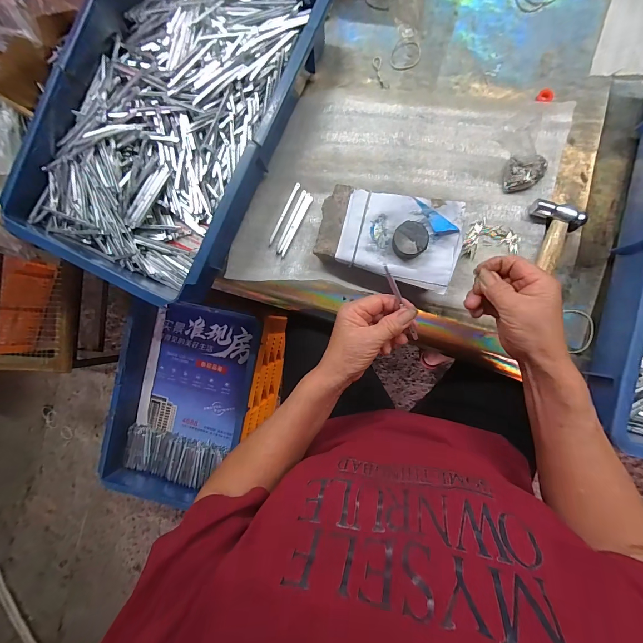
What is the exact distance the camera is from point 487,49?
0.40m

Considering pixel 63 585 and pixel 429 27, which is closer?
pixel 429 27

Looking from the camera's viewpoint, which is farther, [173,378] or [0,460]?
[0,460]

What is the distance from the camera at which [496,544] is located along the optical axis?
0.21 m

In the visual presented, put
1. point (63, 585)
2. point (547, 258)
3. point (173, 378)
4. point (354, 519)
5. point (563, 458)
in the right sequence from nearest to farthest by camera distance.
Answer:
point (354, 519) < point (563, 458) < point (547, 258) < point (173, 378) < point (63, 585)

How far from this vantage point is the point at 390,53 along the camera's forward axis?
41.5 centimetres

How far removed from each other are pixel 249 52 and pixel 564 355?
486 millimetres

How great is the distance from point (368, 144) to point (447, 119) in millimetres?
103

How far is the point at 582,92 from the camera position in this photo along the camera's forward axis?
387mm

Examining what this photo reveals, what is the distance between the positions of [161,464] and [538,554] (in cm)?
70.0

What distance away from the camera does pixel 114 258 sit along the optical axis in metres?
0.42

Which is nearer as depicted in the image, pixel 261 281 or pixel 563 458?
pixel 563 458

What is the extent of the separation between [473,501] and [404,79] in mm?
486

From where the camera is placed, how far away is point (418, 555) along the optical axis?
20.6cm

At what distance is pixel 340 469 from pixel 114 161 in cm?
46.1

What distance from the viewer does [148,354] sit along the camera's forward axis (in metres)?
0.71

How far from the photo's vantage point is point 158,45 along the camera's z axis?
40.4 centimetres

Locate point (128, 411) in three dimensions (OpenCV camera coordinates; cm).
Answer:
(-41.9, 19.5, 68.5)

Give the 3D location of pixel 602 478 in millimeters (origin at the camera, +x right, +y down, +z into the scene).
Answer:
(241, 135, 271)

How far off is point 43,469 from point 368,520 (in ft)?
3.93

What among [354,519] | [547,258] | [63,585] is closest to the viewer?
[354,519]

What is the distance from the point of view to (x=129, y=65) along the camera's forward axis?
1.322ft

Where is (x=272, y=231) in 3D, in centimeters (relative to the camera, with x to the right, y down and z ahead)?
(-6.6, -12.3, 42.9)
